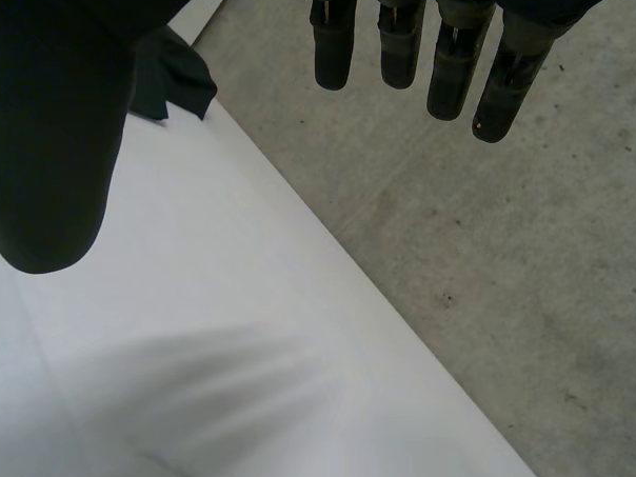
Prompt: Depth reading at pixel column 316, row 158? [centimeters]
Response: 77.1 cm.

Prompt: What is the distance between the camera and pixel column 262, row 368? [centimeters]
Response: 30.9 cm.

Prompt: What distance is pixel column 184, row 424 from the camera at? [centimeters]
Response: 22.6 cm.

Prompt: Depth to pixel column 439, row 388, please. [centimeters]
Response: 54.5 cm.

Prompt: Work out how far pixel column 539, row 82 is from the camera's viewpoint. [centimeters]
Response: 60.3 cm.

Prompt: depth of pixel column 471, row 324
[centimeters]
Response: 62.2 cm.

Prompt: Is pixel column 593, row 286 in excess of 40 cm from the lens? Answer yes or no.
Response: Yes.

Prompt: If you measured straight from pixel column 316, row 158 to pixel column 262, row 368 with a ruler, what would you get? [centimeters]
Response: 52.4 cm.

